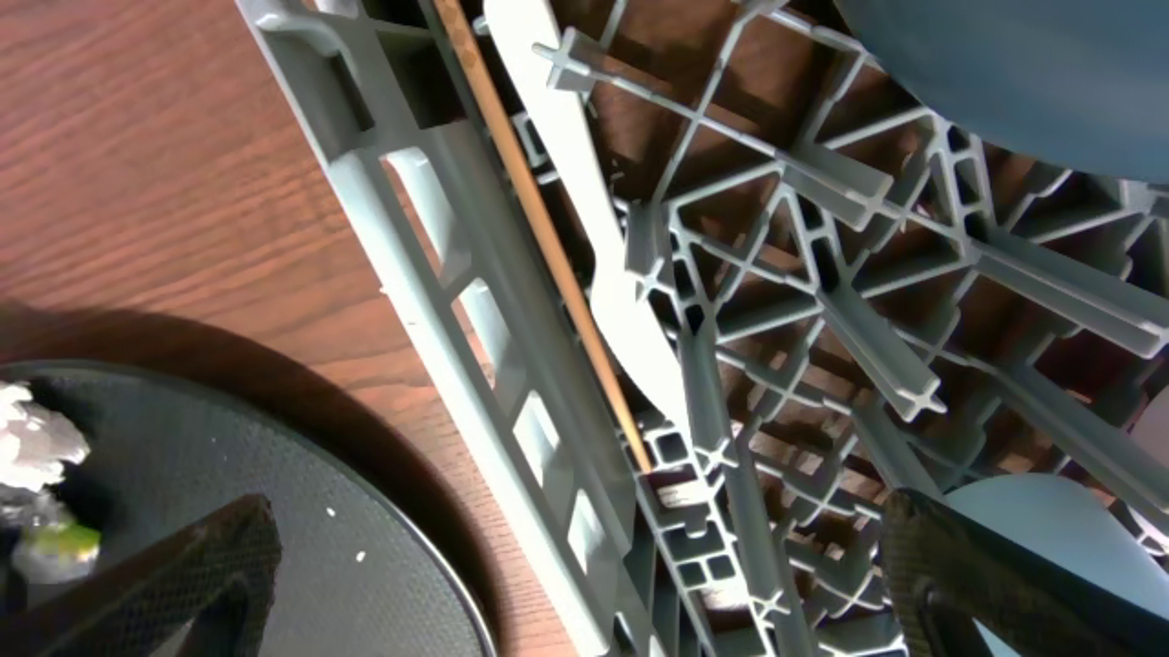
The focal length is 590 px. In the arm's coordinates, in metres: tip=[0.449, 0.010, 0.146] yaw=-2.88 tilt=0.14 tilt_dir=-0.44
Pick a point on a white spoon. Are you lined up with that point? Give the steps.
White spoon: at (625, 314)
Where the gripper would land: (617, 308)
Offset right in the image ≈ 0.003 m
Offset up in the image ≈ -0.002 m
Image right, in the arm's axes = (cos(yaw), sin(yaw)) = (cos(-2.88), sin(-2.88)) = (-0.966, -0.259)
Image up, in the arm's axes = (-sin(yaw), cos(yaw)) = (0.259, -0.966)
Move = offset right × image right + offset up × image up = 0.003 × (-0.966, -0.259) + (-0.002) × (0.259, -0.966) = (-0.003, 0.001) m
New position = tip + move = (0.449, 0.010) + (-0.003, 0.001) = (0.446, 0.011) m
Distance to move = √((-0.003)² + 0.001²) = 0.003 m
Lined up (within 0.02 m)? 0.003 < 0.02, so yes
